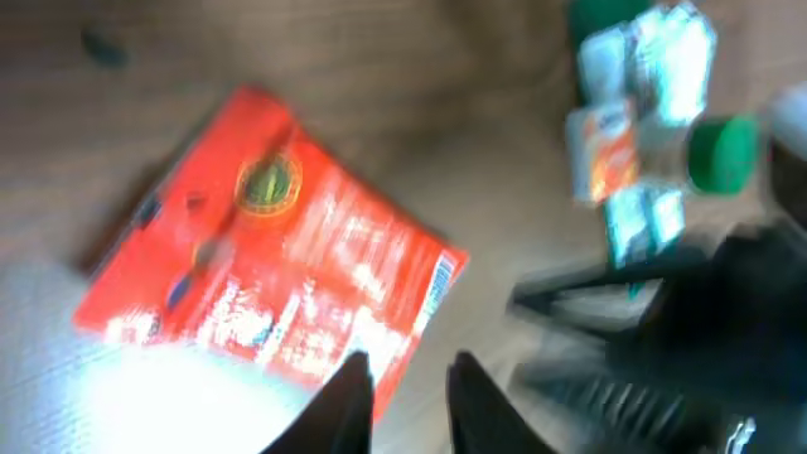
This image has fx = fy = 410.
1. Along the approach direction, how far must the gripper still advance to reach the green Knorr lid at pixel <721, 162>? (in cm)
The green Knorr lid at pixel <721, 162> lies ahead of the gripper tips, along the gripper axis, by 24.2 cm.
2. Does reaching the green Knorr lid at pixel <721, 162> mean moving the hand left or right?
To line up with the green Knorr lid at pixel <721, 162>, the gripper must shift right.
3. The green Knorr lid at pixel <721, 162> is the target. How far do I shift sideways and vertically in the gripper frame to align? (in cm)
The in-plane displacement from the gripper axis to the green Knorr lid at pixel <721, 162> amounts to 25.0 cm to the right and 2.3 cm down.
